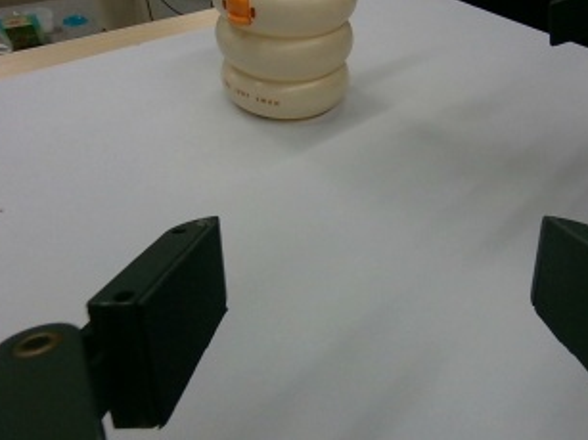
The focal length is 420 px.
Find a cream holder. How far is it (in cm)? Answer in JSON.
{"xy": [282, 33], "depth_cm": 27.1}
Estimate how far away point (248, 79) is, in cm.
30.4
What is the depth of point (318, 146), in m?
0.308
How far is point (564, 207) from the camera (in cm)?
28.3
